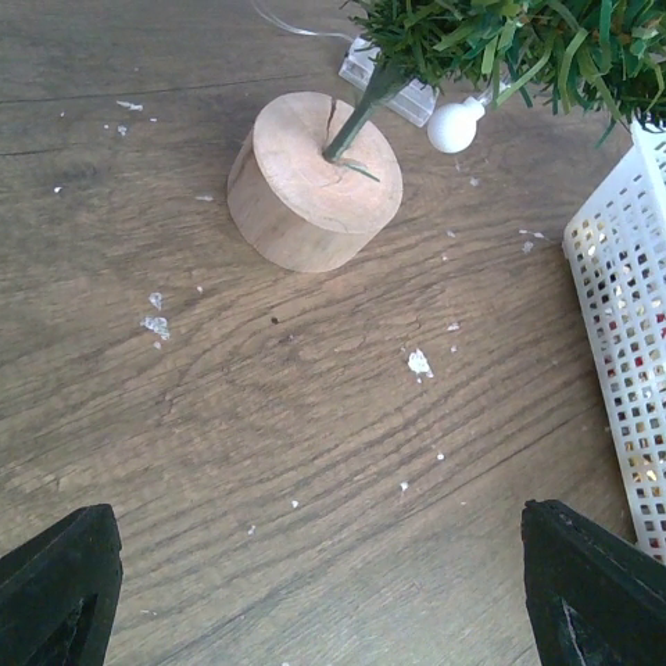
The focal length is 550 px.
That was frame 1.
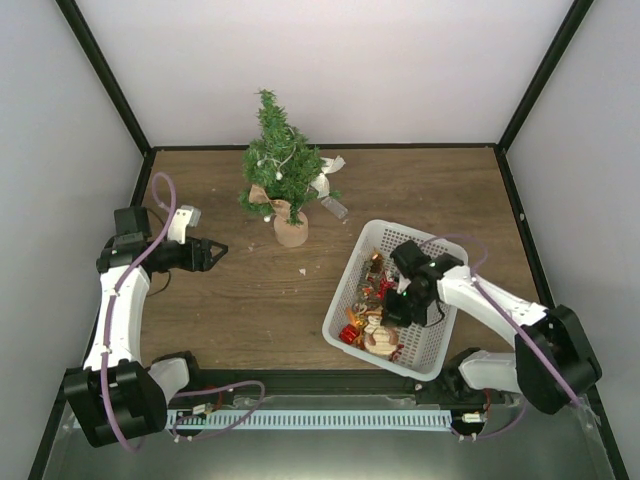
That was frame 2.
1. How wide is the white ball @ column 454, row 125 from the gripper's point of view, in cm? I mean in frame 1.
1.5
